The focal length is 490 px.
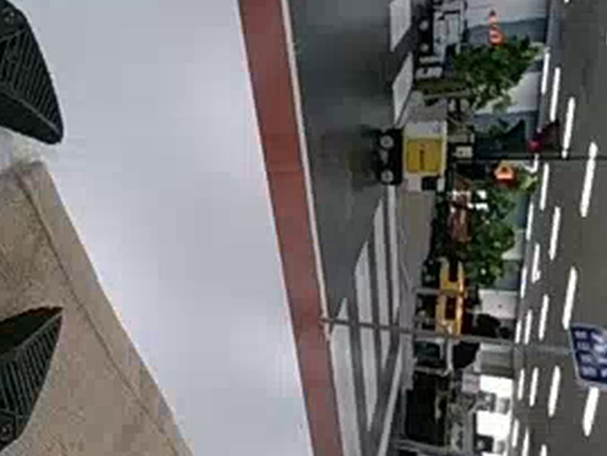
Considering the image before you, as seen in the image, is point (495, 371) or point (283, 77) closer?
point (283, 77)

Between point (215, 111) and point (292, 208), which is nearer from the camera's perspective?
point (215, 111)

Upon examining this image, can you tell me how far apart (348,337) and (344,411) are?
2.298 feet

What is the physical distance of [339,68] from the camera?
3946mm

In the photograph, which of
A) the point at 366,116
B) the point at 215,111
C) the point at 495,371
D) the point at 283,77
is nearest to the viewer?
the point at 215,111

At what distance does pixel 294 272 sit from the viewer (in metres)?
3.139

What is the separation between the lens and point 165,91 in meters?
0.285

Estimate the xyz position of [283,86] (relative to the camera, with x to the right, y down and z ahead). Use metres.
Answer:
(-0.126, -0.812, 2.812)

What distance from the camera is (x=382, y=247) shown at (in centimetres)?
594.6

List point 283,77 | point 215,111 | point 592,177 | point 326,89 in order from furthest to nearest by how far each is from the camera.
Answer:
point 592,177
point 326,89
point 283,77
point 215,111

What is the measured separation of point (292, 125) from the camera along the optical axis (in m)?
2.983

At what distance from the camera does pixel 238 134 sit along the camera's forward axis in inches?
14.72

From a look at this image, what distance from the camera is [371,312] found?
17.859 feet

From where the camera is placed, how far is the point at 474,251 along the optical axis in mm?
10645

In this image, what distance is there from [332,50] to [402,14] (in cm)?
367.3

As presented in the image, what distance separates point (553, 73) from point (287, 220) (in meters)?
11.051

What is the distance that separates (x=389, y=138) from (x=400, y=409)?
15.951 feet

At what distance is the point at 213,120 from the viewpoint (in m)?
0.338

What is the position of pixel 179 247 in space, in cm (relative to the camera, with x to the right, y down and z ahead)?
(-8.1, 1.2, 31.0)

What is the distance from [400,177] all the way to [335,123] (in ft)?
5.990

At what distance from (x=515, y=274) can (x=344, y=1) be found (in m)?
11.178

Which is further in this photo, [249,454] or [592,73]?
[592,73]

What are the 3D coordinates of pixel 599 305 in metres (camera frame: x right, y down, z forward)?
(3.897, 1.037, 7.058)
